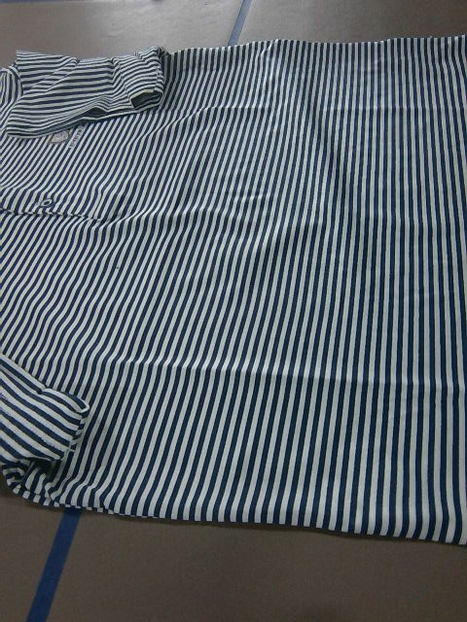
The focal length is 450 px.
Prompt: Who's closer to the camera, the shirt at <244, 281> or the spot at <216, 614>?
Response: the spot at <216, 614>

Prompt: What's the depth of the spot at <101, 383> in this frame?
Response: 0.286 meters

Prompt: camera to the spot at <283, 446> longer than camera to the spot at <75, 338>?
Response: no

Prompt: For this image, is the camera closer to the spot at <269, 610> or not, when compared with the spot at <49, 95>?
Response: yes

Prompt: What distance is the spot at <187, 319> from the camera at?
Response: 0.306 meters

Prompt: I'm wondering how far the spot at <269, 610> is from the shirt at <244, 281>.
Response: 0.193 meters

